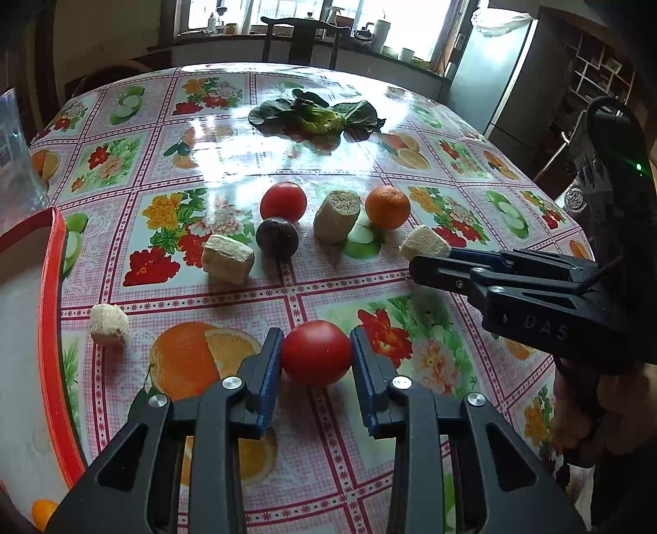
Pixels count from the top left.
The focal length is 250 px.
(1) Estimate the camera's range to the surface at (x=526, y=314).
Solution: About 2.8 inches from the camera.
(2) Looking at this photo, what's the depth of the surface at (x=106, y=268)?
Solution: Around 5.2 inches.
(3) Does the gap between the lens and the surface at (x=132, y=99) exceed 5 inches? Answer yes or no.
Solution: Yes
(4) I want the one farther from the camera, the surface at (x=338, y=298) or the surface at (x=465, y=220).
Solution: The surface at (x=465, y=220) lies farther out.
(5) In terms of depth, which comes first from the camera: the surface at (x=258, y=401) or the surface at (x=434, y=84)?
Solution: I'd say the surface at (x=258, y=401).
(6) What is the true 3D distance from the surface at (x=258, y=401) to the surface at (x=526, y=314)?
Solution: The distance is about 4.0 inches.
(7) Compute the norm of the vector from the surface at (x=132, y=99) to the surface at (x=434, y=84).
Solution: Best guess: 70.8 inches.
